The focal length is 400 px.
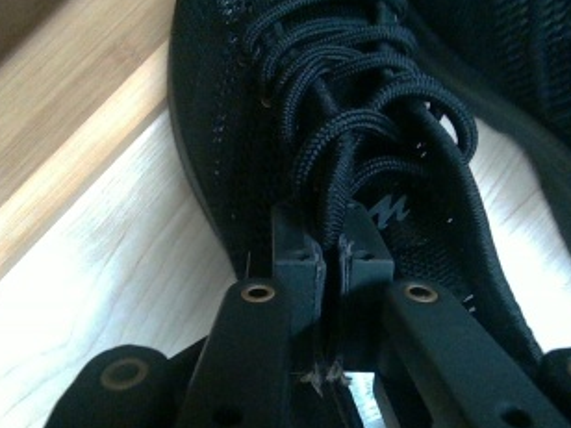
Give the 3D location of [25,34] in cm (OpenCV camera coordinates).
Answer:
(-13.3, -9.2, 20.2)

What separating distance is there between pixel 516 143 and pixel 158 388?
0.211m

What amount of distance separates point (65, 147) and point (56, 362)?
10.3cm

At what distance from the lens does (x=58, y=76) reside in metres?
0.200

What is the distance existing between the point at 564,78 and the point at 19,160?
239mm

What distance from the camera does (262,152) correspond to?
149mm

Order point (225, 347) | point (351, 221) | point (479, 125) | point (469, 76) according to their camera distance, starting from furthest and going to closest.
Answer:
point (479, 125) > point (469, 76) > point (351, 221) > point (225, 347)

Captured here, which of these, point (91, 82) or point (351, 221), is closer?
point (351, 221)

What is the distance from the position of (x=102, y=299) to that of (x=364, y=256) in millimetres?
154

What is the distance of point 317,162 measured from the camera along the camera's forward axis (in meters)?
0.100

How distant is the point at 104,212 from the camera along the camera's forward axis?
196mm

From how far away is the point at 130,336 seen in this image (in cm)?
19.0

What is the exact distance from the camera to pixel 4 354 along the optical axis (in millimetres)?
187

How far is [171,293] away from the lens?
0.633 feet

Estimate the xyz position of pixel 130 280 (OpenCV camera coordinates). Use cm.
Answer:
(-7.5, 3.2, 19.3)

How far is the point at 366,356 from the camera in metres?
0.085

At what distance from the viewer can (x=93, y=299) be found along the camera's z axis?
192mm

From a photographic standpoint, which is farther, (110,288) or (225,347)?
(110,288)

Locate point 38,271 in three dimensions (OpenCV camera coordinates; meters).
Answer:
(-0.121, 0.028, 0.192)

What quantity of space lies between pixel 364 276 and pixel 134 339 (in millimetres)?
148

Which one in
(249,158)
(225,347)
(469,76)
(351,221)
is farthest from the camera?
(469,76)

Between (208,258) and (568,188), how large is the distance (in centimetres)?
16.8

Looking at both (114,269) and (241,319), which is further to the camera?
(114,269)
